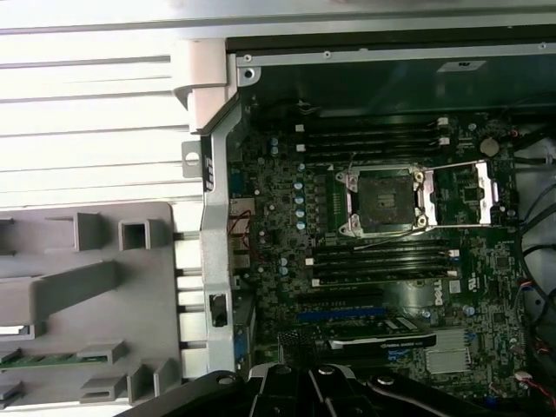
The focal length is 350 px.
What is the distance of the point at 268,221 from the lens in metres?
0.36

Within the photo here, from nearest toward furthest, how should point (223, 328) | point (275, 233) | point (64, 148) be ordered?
point (223, 328) < point (275, 233) < point (64, 148)

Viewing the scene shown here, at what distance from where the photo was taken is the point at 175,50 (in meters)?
0.22

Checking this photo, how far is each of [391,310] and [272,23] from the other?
0.34 meters

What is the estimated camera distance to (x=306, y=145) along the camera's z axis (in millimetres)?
355

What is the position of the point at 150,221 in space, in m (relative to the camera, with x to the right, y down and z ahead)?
(-0.125, 0.010, 0.341)

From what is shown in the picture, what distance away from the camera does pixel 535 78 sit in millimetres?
277

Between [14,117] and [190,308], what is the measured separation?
28.9 centimetres

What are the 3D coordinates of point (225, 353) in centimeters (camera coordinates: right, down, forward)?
(-3.1, 8.5, 20.8)

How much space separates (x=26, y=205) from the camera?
377 mm

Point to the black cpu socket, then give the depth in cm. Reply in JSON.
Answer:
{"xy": [382, 201], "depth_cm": 36.1}

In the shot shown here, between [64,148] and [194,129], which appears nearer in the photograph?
[194,129]

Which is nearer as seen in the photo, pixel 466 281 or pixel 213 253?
pixel 213 253

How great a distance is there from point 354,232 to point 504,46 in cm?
20.2

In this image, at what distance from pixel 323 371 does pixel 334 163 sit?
0.902 feet

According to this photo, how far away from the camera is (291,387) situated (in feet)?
0.32

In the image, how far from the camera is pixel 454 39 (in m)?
0.21

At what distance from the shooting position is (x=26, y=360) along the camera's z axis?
35.0 cm
